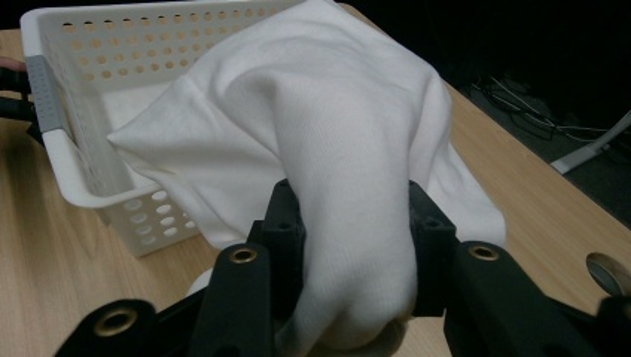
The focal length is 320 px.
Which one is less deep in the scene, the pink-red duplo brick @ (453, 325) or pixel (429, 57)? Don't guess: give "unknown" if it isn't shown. unknown
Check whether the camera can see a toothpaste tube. No
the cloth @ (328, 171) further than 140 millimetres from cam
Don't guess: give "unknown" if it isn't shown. No
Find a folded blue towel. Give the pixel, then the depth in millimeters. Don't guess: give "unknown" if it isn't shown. unknown
